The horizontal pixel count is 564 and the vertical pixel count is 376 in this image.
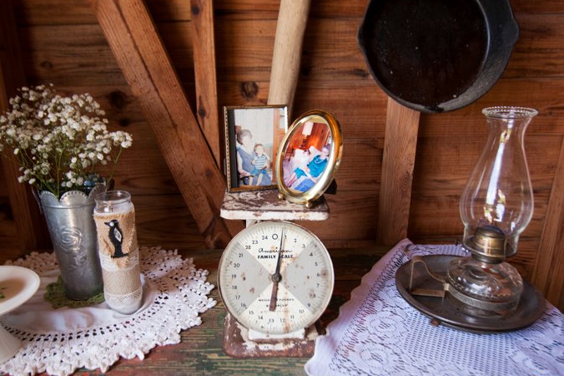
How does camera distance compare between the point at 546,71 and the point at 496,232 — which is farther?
the point at 546,71

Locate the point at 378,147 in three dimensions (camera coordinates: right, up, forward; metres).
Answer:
(0.30, 0.13, 1.37)

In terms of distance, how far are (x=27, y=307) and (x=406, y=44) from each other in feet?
3.67

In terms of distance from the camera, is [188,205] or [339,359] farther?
[188,205]

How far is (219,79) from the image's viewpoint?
1255 mm

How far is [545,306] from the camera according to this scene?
99cm

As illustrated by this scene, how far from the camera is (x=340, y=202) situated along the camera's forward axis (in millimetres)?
1410

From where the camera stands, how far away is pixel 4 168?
1204mm

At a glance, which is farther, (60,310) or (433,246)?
(433,246)

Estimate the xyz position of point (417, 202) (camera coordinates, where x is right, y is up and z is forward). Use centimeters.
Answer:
(44, -5, 143)

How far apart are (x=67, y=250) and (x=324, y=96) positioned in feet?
2.68

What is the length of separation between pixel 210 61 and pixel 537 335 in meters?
1.01

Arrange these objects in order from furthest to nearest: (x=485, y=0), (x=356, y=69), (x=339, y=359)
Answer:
(x=356, y=69), (x=485, y=0), (x=339, y=359)

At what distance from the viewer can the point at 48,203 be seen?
0.90 metres

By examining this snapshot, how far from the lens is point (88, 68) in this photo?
1212 millimetres

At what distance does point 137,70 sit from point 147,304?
2.02ft

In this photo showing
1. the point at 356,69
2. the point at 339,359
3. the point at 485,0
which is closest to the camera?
the point at 339,359

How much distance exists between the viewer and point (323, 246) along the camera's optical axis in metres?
0.86

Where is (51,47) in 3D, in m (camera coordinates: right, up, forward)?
(-0.66, 0.40, 1.19)

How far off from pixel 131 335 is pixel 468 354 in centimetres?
69

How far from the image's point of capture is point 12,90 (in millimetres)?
1145

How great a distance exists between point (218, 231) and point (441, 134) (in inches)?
29.8

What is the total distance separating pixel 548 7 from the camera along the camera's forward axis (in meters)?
1.27
